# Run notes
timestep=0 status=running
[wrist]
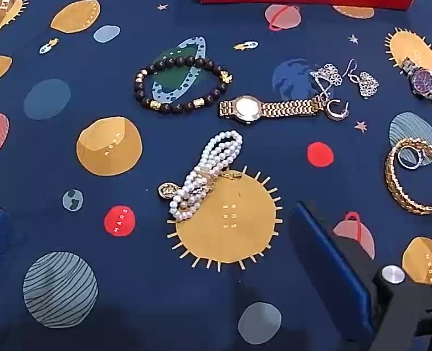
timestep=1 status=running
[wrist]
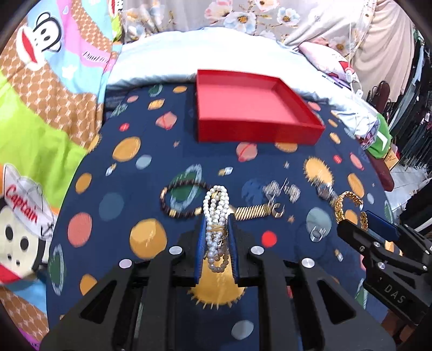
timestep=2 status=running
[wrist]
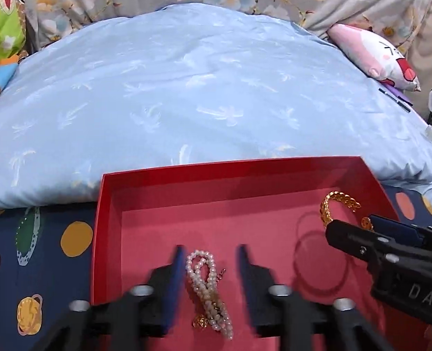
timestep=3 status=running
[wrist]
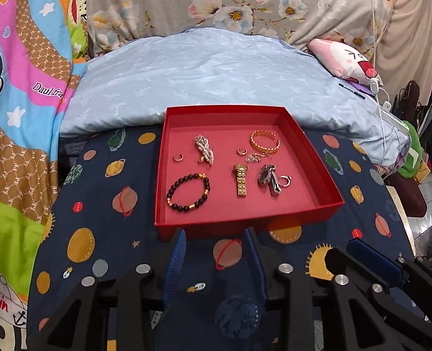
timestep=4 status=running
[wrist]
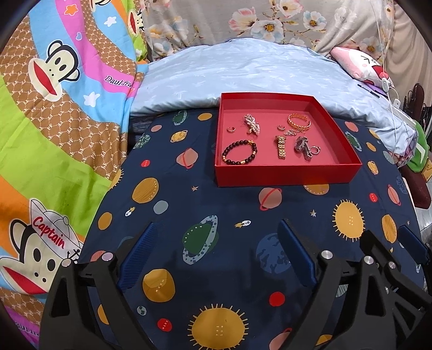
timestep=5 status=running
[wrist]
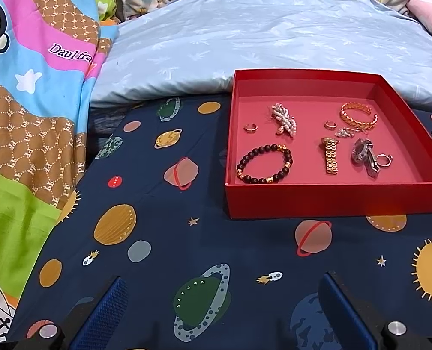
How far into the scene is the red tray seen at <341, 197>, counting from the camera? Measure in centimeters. The camera sees the red tray seen at <341, 197> at a depth of 21.3 cm.
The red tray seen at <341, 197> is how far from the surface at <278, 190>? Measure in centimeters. The direct distance between the surface at <278, 190> and the red tray seen at <341, 197> works out to 5.8 cm.
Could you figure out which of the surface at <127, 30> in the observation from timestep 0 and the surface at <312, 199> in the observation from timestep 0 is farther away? Given the surface at <127, 30> in the observation from timestep 0 and the surface at <312, 199> in the observation from timestep 0, the farther one from the lens is the surface at <127, 30> in the observation from timestep 0.
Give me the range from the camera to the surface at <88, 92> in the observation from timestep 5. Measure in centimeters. The camera is separated from the surface at <88, 92> in the observation from timestep 5 by 43.6 cm.
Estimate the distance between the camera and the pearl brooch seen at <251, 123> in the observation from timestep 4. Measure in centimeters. Judging by eye, the pearl brooch seen at <251, 123> in the observation from timestep 4 is 32.7 cm from the camera.
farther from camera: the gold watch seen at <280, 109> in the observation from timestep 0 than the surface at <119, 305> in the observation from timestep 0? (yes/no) Yes.
